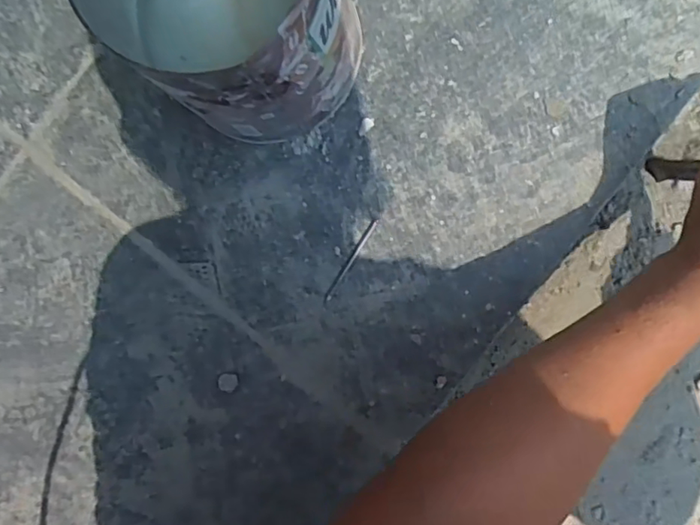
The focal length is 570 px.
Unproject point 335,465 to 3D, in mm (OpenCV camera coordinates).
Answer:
(-11, 159, 449)

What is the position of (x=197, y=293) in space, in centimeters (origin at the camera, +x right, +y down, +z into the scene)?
(-12.3, 2.5, 46.1)

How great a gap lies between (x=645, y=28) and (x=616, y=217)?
0.460 feet

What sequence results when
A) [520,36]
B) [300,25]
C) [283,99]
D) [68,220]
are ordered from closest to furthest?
[300,25]
[283,99]
[520,36]
[68,220]

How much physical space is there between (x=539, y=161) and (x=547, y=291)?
10.7cm

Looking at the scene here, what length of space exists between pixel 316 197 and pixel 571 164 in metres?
0.19

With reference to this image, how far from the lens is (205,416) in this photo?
456 mm

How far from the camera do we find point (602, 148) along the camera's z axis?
0.42 metres

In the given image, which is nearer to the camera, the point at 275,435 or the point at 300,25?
the point at 300,25

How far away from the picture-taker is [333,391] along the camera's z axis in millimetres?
441

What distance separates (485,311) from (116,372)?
0.30 metres

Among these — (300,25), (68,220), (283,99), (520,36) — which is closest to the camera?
(300,25)

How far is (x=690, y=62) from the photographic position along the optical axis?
414 millimetres

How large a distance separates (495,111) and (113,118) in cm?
30.9

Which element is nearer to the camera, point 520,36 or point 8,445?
point 520,36

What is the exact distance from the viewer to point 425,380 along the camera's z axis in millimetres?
433

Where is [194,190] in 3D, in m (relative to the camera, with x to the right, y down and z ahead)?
(-0.126, -0.058, 0.463)

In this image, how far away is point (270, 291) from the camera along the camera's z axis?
45.1 centimetres

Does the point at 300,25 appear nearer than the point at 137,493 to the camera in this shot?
Yes

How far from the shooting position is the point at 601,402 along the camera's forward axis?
0.980 feet

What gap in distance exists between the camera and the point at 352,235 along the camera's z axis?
1.455 feet

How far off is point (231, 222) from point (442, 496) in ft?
0.88

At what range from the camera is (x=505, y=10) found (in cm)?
43.2
